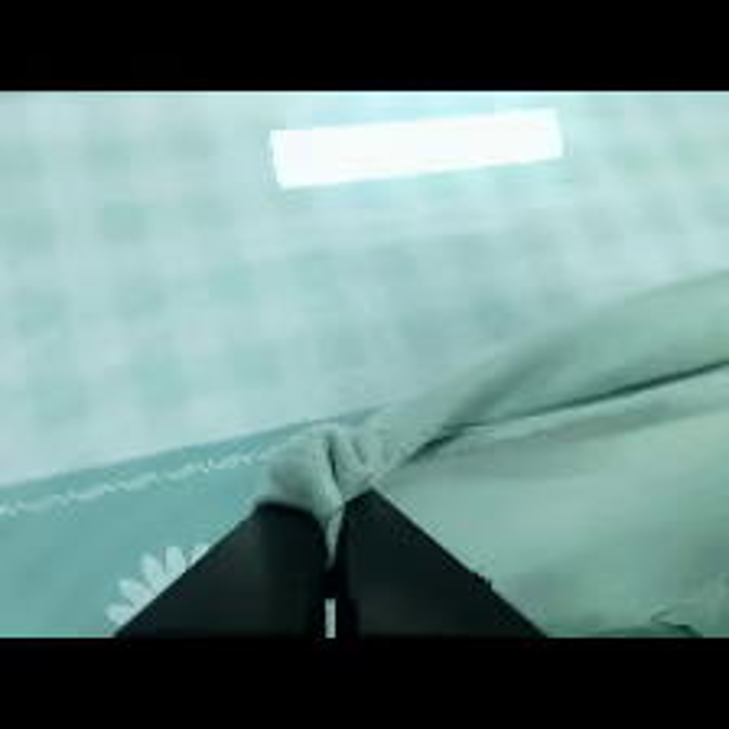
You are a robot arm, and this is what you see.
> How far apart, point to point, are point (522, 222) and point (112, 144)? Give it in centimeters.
Approx. 39.8 cm
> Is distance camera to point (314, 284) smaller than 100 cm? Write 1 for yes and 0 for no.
1
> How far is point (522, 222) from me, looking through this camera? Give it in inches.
Approx. 30.7 in
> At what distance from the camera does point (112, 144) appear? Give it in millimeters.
Approx. 703 mm
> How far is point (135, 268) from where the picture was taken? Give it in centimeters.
Approx. 65.7 cm
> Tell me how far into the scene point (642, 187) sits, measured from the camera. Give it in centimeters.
Approx. 83.8 cm
